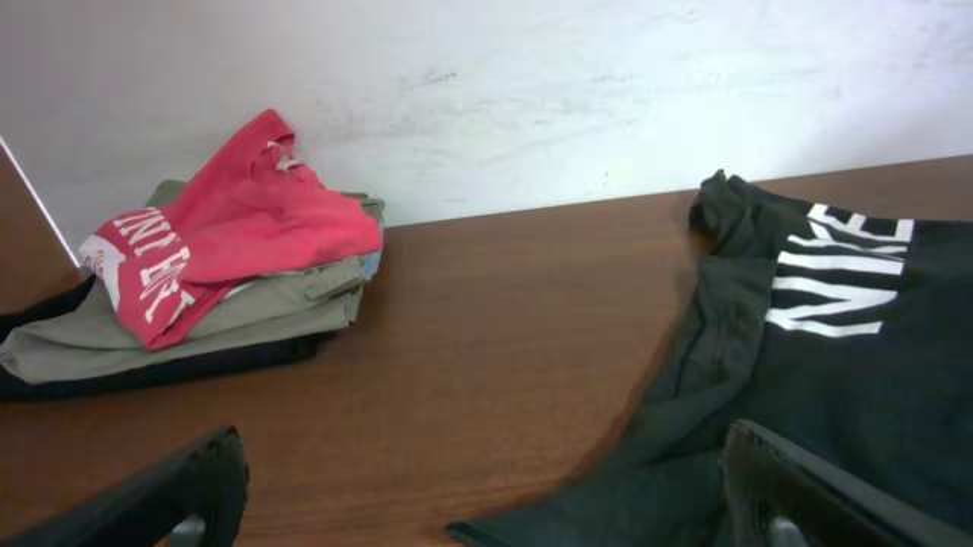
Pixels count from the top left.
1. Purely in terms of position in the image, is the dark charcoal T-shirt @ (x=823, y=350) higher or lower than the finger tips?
higher
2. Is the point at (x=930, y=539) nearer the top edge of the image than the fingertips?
no
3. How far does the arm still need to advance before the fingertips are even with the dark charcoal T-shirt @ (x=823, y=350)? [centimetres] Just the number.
21.2
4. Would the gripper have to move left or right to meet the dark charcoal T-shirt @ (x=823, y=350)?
right
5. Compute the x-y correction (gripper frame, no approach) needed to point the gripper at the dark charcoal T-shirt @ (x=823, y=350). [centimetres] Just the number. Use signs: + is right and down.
(23.2, 12.4)
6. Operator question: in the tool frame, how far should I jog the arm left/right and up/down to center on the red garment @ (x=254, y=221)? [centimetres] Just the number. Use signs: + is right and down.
(-21.1, 7.9)
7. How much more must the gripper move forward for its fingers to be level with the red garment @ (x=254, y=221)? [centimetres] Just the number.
34.7
